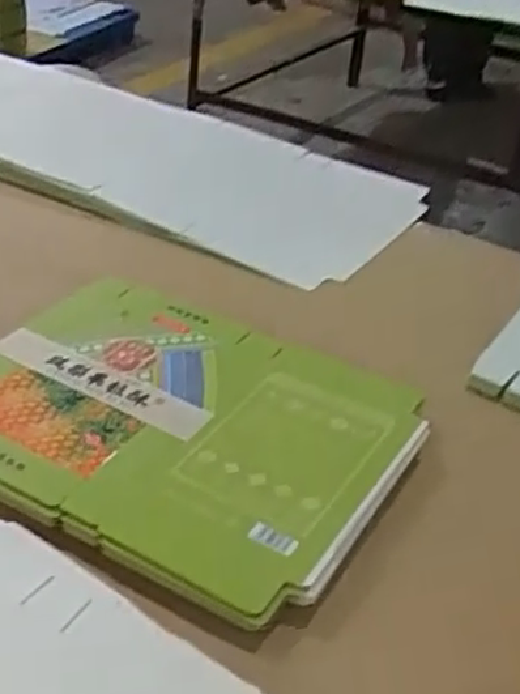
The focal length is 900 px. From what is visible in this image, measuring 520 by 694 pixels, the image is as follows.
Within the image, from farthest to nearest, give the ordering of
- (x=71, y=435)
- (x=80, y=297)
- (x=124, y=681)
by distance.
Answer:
(x=80, y=297), (x=71, y=435), (x=124, y=681)

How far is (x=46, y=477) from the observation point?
894 millimetres

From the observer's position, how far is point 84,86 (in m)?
1.90

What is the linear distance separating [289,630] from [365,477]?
202mm

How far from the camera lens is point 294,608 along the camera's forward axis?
32.20 inches

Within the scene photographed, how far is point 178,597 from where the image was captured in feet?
2.64

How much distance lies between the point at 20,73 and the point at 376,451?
54.87 inches

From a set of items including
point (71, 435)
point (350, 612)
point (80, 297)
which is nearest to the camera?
point (350, 612)

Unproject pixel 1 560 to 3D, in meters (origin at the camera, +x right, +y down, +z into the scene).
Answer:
(-0.244, 0.201, 0.815)

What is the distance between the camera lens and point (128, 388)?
1.03 metres

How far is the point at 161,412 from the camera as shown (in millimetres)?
1006

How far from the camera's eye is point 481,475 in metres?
1.02

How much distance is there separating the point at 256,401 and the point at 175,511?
199 millimetres

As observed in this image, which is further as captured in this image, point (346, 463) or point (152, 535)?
point (346, 463)

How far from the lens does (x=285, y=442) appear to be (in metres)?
0.96

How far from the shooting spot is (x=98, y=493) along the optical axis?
0.88m

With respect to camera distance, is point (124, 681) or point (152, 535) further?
point (152, 535)

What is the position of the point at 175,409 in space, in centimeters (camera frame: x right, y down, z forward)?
(-9.6, 7.2, 101.0)

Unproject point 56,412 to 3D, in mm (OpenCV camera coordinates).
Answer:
(-226, 73, 977)

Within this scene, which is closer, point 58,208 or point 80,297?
point 80,297

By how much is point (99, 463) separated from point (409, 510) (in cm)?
32.9

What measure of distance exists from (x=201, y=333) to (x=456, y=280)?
1.733 feet

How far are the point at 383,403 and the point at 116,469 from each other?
31.4cm
